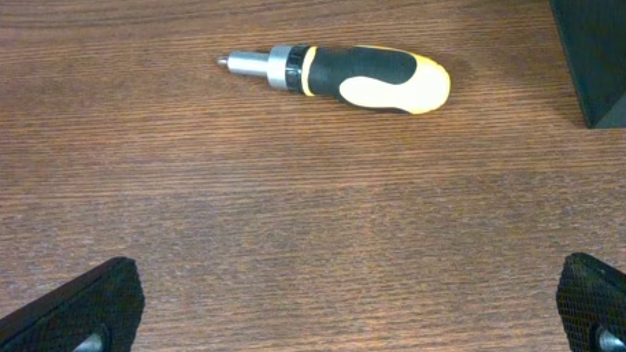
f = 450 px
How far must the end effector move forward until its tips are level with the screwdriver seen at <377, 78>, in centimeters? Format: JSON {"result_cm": 11.5}
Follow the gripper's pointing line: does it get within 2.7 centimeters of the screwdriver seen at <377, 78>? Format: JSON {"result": true}
